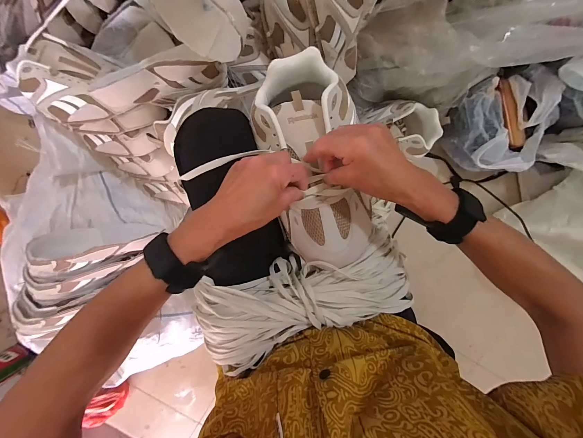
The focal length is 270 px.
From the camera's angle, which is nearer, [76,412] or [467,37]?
[76,412]

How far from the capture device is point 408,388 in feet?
0.85

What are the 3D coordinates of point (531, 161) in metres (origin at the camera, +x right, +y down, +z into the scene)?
(0.515, -0.124, 0.572)

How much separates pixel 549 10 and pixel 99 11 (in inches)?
33.95

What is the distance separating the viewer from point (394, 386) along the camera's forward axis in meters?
0.27

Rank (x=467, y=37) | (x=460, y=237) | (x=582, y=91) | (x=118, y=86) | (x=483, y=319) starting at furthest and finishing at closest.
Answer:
(x=483, y=319)
(x=582, y=91)
(x=467, y=37)
(x=118, y=86)
(x=460, y=237)

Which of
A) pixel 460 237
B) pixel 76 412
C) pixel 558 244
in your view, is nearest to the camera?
pixel 76 412

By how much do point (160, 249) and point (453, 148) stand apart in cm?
70.1

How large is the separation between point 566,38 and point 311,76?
1.737ft

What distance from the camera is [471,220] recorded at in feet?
0.85

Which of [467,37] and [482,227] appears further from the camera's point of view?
[467,37]

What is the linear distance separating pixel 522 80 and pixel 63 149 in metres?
0.98

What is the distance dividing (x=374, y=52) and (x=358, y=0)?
165mm

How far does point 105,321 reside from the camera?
0.651 ft

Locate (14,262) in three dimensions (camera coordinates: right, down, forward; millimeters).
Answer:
(-580, 90, 557)

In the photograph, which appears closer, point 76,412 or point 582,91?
point 76,412

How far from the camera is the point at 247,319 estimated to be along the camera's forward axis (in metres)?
0.34

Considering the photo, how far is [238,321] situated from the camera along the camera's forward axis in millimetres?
339

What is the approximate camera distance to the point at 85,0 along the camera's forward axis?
0.52m

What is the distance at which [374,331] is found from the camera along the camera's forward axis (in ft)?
1.17

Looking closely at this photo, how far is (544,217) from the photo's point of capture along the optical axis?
60.8 centimetres

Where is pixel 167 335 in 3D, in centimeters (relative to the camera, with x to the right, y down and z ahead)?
(-28.5, 26.7, 61.2)

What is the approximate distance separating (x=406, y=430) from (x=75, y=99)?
27.86 inches
